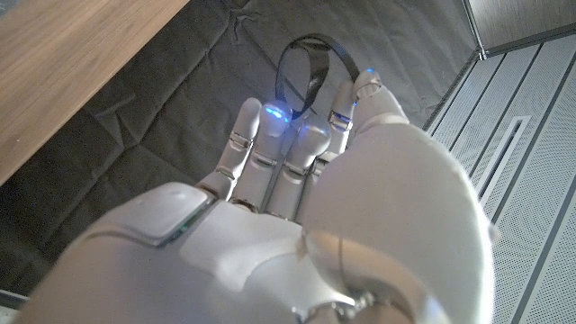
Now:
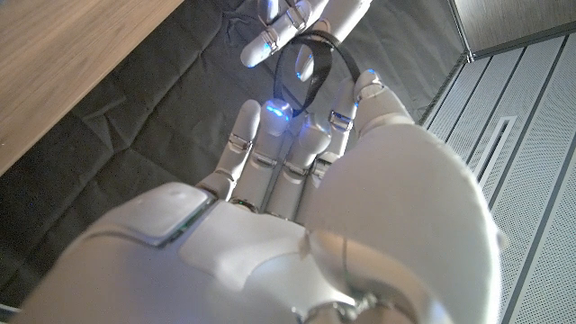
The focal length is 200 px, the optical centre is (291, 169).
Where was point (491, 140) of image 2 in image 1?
[503, 140]
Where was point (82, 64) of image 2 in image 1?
[93, 62]
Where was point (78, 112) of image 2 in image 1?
[91, 109]
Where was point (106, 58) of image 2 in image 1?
[116, 57]
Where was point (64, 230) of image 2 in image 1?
[76, 224]
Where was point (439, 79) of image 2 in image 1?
[450, 77]
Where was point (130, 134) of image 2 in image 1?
[140, 131]
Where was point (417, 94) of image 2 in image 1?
[426, 92]
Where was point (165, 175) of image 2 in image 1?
[172, 171]
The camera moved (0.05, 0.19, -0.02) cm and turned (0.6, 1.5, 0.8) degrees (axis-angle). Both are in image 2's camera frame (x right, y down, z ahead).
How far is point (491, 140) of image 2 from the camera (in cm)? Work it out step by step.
Match in image 1: (503, 140)
Lens distortion: small
With the camera's turn undone = (503, 140) rotated by (-0.6, -1.5, -0.8) degrees = (491, 140)
Shift in x = 491 - 491 = 0 px, too small to triangulate
Depth by eye: about 139.3 cm
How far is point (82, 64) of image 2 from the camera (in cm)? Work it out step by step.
Match in image 1: (93, 62)
Lens distortion: small, but non-square pixels can throw off triangulation
Depth by eye: about 32.8 cm
